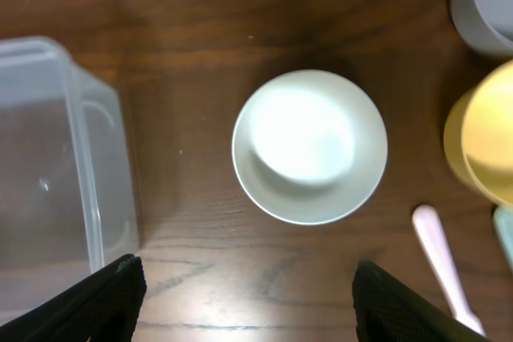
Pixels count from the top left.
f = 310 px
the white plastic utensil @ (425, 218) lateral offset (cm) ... right 16.2
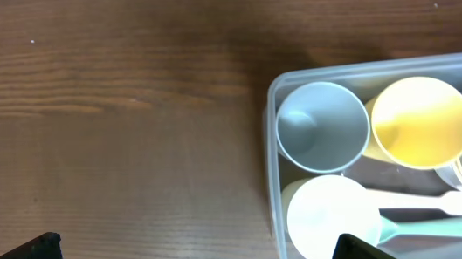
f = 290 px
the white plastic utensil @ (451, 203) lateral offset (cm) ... right 27.9
